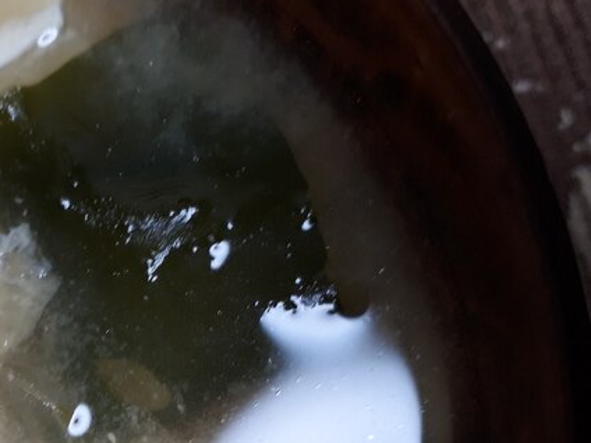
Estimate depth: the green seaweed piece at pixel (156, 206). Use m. 0.148 metres.
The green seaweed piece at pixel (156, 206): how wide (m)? 0.030 metres.
